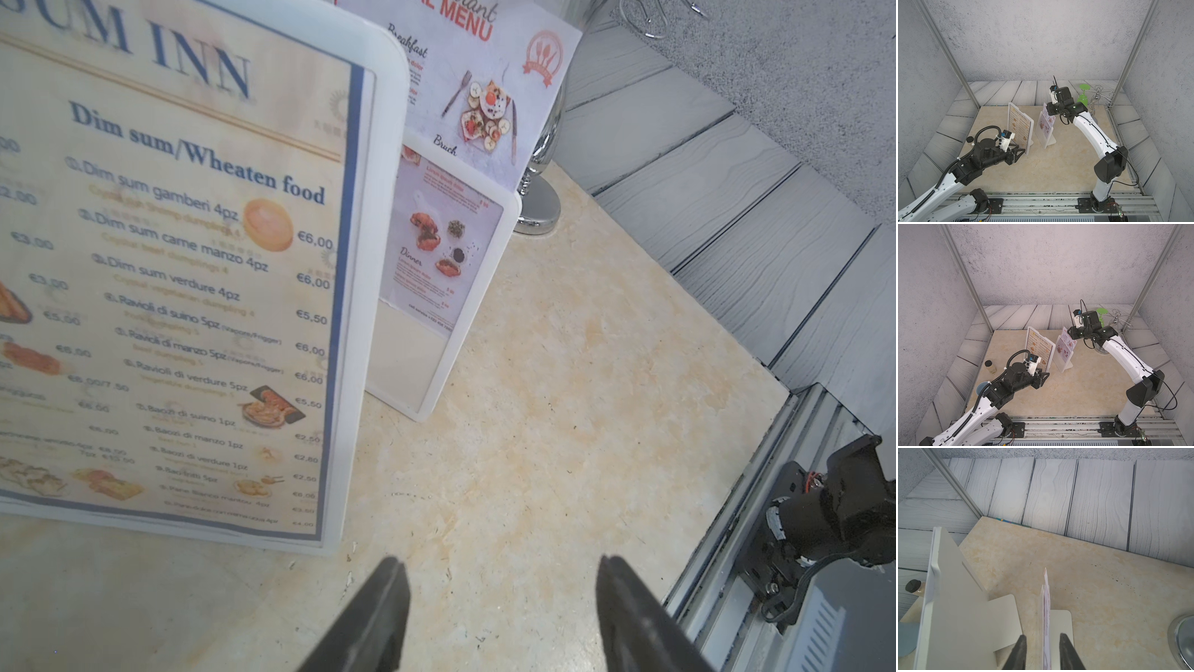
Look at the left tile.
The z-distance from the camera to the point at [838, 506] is 313 mm.
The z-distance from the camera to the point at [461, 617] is 283 mm.
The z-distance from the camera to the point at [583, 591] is 312 mm.
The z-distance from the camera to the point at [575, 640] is 289 mm.
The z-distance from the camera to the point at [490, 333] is 453 mm.
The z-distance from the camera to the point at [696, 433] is 446 mm.
